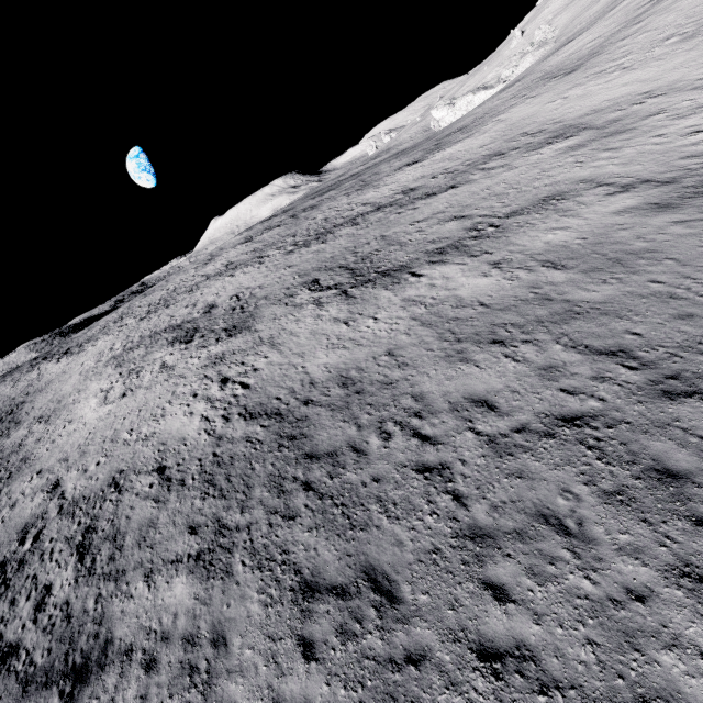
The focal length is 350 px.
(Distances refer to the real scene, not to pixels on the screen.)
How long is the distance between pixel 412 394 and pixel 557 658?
754 cm

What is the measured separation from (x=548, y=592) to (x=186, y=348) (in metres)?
26.8

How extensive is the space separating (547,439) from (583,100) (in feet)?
121

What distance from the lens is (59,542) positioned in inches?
550

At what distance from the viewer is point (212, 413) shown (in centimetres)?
1691

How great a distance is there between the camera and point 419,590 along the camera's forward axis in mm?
7500

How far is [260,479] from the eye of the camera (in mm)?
11992

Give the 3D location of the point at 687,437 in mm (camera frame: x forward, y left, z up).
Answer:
(7930, -7570, -1945)

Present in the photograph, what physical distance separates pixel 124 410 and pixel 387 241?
21571 millimetres

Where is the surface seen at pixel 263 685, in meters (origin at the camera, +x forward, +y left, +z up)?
(7.22, 1.82, -6.87)

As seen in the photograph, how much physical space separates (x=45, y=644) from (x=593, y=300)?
2059 cm

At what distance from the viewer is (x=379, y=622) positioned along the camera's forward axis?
7305 millimetres

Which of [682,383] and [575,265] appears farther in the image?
[575,265]

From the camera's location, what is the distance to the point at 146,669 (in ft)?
27.7

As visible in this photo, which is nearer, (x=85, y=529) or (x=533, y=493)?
(x=533, y=493)

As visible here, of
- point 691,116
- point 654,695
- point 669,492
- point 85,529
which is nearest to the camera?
point 654,695

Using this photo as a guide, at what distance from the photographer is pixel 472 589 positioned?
282 inches

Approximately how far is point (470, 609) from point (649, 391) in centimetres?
710

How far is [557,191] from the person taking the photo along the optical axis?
20906 millimetres

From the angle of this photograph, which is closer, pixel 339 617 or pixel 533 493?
pixel 339 617

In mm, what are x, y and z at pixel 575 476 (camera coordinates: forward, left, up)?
(8164, -5192, -2896)

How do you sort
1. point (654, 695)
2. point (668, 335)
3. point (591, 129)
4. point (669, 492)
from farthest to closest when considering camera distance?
1. point (591, 129)
2. point (668, 335)
3. point (669, 492)
4. point (654, 695)

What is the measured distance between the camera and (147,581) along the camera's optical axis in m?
10.5
